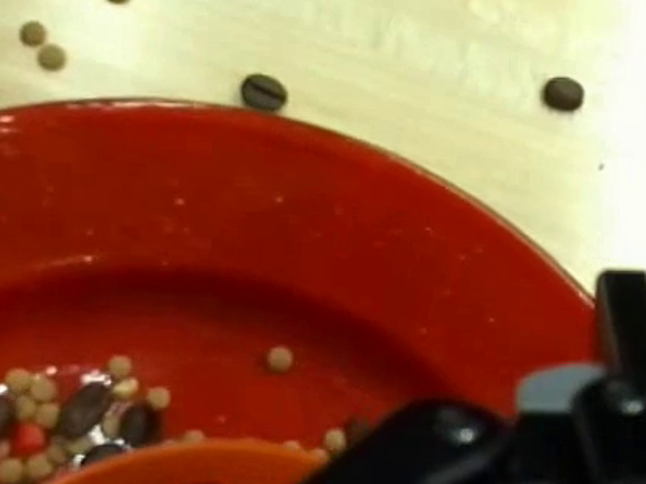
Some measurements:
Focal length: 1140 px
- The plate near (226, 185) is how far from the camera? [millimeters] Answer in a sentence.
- The z-distance from the camera to the plate near (226, 185) is 256 mm.
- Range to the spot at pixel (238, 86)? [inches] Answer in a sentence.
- The estimated depth of the spot at pixel (238, 86) from the camera is 11.2 in.
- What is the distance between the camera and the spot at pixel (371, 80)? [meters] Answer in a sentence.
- The spot at pixel (371, 80) has a depth from the camera of 0.288 m.
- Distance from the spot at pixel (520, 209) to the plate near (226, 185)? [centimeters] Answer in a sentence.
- A straight line from the plate near (226, 185) to the spot at pixel (520, 209) would be 7.7 cm long.
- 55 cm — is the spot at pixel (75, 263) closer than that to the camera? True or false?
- true
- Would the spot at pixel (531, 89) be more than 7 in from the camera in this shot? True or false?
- true
